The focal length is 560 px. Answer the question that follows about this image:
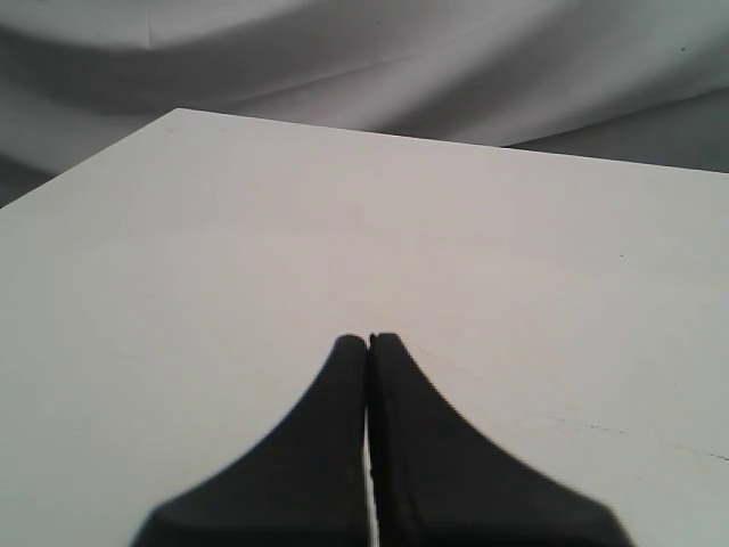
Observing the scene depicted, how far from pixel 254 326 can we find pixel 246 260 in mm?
85

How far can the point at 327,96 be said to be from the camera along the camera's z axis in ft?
3.143

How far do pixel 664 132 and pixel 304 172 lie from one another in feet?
1.874

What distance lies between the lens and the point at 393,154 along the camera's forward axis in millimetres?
649

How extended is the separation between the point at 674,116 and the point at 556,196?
394mm

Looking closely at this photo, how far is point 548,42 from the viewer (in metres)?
0.795

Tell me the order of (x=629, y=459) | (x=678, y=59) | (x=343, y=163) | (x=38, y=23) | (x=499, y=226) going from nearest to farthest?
(x=629, y=459), (x=499, y=226), (x=343, y=163), (x=678, y=59), (x=38, y=23)

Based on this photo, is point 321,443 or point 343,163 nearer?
point 321,443

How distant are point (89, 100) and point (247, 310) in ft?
3.000

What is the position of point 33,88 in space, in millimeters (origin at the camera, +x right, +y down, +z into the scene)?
(-662, -321, 1140)

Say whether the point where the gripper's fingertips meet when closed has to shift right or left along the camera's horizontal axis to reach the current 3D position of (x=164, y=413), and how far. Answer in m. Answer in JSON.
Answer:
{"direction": "left", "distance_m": 0.118}

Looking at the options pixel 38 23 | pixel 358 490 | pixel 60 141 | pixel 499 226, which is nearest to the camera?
pixel 358 490

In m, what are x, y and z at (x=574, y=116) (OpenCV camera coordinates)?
(0.323, -0.200, 0.859)

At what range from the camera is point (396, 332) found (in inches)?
15.51

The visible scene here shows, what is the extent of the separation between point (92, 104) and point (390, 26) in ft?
2.094

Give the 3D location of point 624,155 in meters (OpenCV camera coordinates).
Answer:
(0.406, -0.143, 0.876)

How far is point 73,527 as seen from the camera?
0.897 ft

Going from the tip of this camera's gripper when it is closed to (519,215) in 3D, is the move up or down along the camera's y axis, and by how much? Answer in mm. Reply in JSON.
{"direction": "up", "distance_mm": 62}

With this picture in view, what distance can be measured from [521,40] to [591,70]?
11.3 centimetres

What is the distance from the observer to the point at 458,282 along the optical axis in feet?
1.459

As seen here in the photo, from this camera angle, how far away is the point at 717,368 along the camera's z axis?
370mm

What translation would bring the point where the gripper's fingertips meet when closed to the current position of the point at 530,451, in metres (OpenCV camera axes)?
(0.091, 0.081, 0.194)

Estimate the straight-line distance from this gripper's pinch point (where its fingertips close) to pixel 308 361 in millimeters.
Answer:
256

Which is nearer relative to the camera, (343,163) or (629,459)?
(629,459)

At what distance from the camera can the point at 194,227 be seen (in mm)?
509

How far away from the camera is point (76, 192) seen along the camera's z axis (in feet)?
1.829
